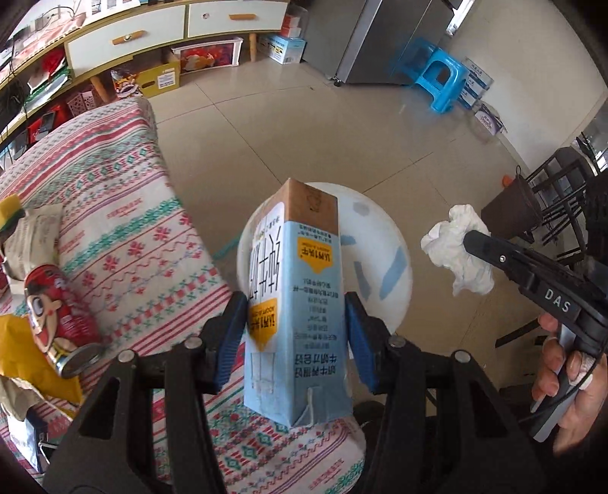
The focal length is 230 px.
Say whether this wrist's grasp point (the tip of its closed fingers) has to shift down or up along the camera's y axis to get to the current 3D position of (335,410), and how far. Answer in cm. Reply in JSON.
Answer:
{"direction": "down", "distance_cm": 3.7}

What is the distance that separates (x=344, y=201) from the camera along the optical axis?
27.3 cm

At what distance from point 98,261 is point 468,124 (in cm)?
244.8

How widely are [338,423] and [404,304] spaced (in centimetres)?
13.6

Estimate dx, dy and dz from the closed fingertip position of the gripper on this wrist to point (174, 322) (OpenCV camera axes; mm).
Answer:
(-93, 31, 27)

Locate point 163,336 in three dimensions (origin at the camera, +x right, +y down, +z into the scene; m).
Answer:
(-0.101, 0.075, 0.149)

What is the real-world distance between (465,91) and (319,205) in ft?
9.758

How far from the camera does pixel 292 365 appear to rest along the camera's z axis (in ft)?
0.259

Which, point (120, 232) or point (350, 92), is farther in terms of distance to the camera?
point (350, 92)

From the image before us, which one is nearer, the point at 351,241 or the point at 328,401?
the point at 328,401

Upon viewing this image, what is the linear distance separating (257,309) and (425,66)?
1.934 meters

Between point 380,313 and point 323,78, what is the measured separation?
1.217 m

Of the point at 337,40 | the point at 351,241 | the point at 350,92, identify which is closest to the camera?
the point at 351,241

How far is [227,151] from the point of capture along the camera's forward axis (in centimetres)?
64.8

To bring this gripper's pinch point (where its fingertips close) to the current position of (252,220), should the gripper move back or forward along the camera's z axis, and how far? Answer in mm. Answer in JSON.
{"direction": "forward", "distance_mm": 91}

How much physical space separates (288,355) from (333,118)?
37.16 inches

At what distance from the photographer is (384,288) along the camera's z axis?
269mm

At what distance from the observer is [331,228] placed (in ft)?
0.381

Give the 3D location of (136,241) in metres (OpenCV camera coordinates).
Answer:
(-0.141, 0.002, 0.175)

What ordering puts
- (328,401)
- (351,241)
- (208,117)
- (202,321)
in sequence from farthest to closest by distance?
(208,117), (351,241), (202,321), (328,401)

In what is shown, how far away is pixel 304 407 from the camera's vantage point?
7.3 cm

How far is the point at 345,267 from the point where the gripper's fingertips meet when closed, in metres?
0.241

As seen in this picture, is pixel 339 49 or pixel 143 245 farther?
pixel 339 49

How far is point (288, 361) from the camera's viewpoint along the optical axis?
0.260 feet

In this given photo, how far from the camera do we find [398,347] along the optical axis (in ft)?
0.232

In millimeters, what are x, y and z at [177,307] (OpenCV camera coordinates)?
(-93, 54, 164)

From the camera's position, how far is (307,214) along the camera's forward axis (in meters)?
0.112
